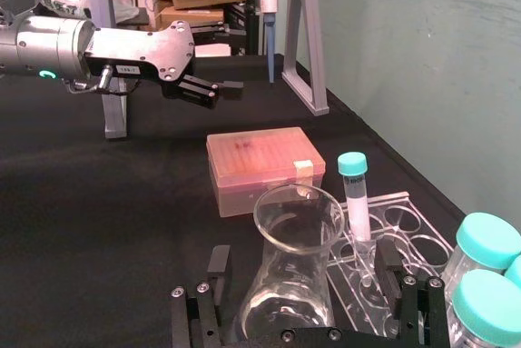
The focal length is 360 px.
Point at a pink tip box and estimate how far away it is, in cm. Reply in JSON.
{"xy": [250, 162], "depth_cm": 37.9}
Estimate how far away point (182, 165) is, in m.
0.443
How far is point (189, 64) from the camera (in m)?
0.340
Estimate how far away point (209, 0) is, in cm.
174.0
